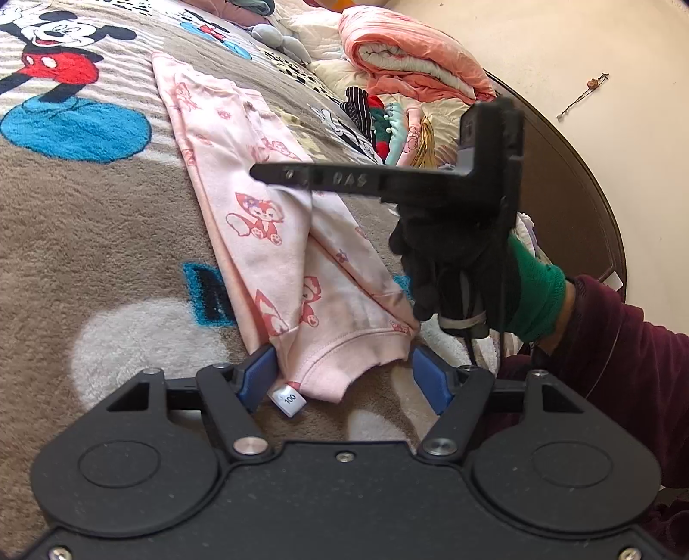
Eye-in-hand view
**Question:** The spot at pixel [84, 386] is how far from the camera?
**Answer:** It's 7.5 centimeters away.

**Question:** Please identify which of the spot at pixel [572, 164] and the spot at pixel [449, 440] is nearest the camera.
**Answer:** The closer one is the spot at pixel [449, 440].

**Question:** How much depth separates the spot at pixel [354, 160] from the spot at pixel [543, 66]?
**Answer:** 55.6 centimeters farther.

**Question:** Please compare the spot at pixel [530, 164] and the spot at pixel [487, 380] and say which is nearer to the camera.
**Answer:** That's the spot at pixel [487, 380].

